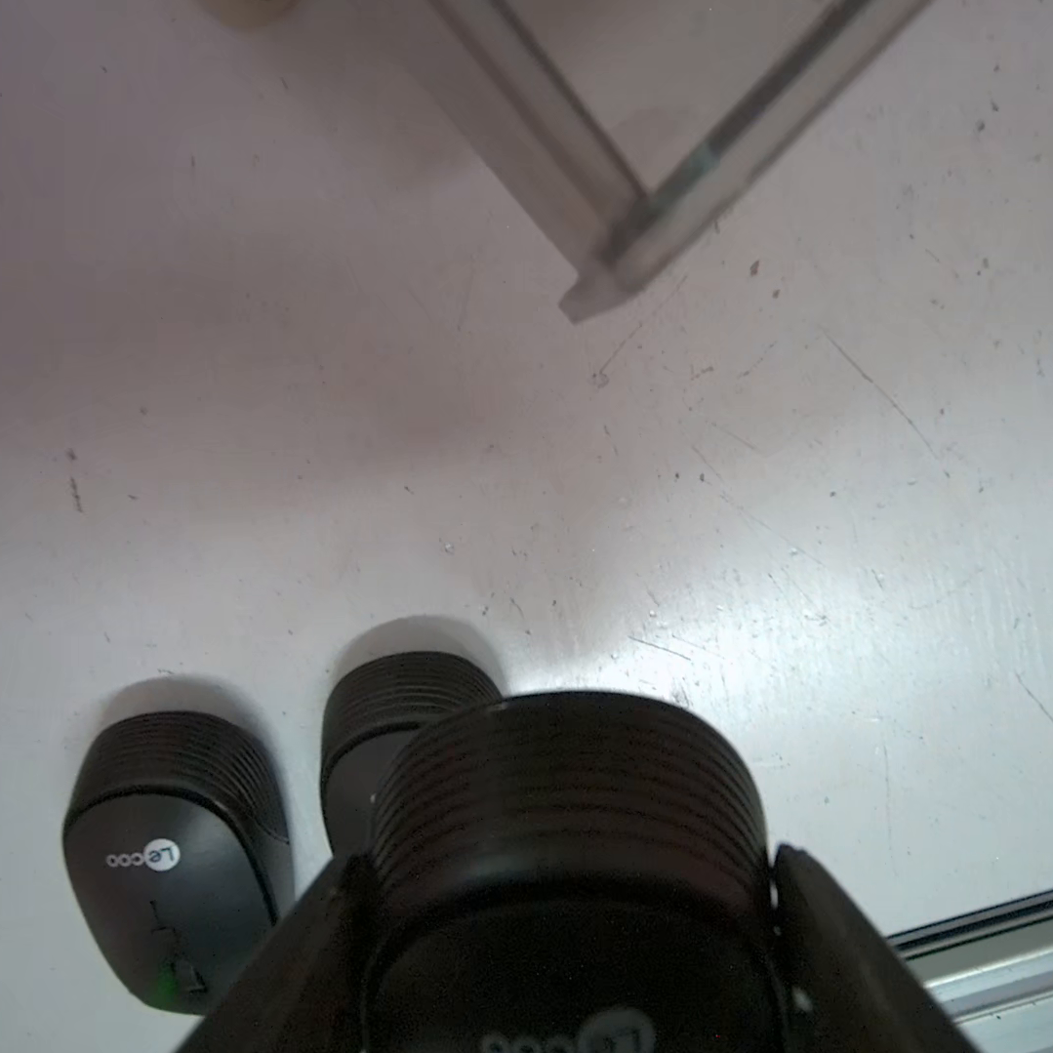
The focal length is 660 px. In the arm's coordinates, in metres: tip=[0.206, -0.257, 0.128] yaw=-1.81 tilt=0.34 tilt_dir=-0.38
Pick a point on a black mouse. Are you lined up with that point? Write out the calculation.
Black mouse: at (570, 961)
Where the gripper would land: (567, 894)
Gap right in the image ≈ 0.000 m
Gap up in the image ≈ 0.003 m
Image right, in the arm's axes = (cos(yaw), sin(yaw)) = (cos(-1.81), sin(-1.81)) = (-0.237, -0.972)
Image up, in the arm's axes = (-sin(yaw), cos(yaw)) = (0.972, -0.237)
Move = gap right × image right + gap up × image up = 0.000 × (-0.237, -0.972) + 0.003 × (0.972, -0.237) = (0.003, -0.001) m
Target = tip + move = (0.206, -0.257) + (0.003, -0.001) = (0.209, -0.258) m
Length of the move = √(0.003² + (-0.001)²) = 0.003 m
Lined up (within 0.02 m)? 0.003 < 0.02, so yes
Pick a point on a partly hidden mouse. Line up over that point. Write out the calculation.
Partly hidden mouse: at (399, 708)
Where the gripper would land: (567, 894)
Gap right in the image ≈ -0.043 m
Gap up in the image ≈ -0.012 m (measured parallel to the ground, though from here the point appears above the landing spot)
Image right, in the arm's axes = (cos(yaw), sin(yaw)) = (cos(-1.81), sin(-1.81)) = (-0.237, -0.972)
Image up, in the arm's axes = (-sin(yaw), cos(yaw)) = (0.972, -0.237)
Move = gap right × image right + gap up × image up = -0.043 × (-0.237, -0.972) + (-0.012) × (0.972, -0.237) = (-0.001, 0.045) m
Target = tip + move = (0.206, -0.257) + (-0.001, 0.045) = (0.205, -0.212) m
Length of the move = √((-0.001)² + 0.045²) = 0.045 m
Already lined up (within 0.02 m)? 0.045 ≥ 0.02, so no
